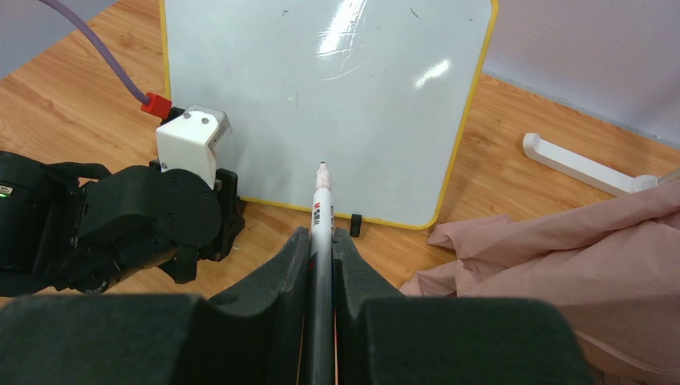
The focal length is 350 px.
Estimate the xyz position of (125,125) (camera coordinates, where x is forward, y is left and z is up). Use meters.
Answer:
(0.538, 0.332, 0.102)

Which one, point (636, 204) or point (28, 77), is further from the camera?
point (28, 77)

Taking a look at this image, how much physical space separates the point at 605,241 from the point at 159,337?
8.80 inches

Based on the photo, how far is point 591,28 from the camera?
516 millimetres

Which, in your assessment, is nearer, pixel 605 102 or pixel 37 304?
pixel 37 304

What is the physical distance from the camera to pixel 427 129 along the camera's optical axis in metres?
0.388

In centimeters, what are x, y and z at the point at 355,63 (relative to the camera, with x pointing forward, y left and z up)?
(36.7, -2.0, 13.5)

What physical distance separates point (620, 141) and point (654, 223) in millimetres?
522

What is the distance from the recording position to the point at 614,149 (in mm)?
553

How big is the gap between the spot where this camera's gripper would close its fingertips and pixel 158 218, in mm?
121

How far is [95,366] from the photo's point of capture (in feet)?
0.098

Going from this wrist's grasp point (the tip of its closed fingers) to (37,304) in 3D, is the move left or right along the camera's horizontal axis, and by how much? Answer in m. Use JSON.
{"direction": "left", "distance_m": 0.024}

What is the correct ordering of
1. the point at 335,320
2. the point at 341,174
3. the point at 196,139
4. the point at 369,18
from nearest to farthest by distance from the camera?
the point at 335,320, the point at 196,139, the point at 369,18, the point at 341,174

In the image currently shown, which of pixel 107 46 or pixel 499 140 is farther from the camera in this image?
pixel 107 46

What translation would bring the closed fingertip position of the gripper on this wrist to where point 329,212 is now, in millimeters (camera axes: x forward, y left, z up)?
(6, -3, 10)

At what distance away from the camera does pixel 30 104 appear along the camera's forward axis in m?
0.552

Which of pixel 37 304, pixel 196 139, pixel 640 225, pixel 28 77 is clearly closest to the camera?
pixel 37 304

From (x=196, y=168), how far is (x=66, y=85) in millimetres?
440

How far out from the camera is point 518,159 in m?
0.536

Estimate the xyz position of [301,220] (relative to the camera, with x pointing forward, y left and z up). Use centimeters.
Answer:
(47.3, 4.8, -4.2)

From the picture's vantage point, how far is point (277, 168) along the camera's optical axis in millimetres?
430

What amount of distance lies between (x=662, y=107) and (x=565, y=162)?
206 mm

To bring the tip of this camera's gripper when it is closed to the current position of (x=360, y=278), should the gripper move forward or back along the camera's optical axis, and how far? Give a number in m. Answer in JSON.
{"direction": "back", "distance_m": 0.060}

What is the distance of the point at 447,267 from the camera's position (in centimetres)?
40.1

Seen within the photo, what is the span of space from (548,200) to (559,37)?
0.874 feet

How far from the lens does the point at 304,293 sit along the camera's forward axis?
0.107m

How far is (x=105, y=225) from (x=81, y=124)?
0.439m
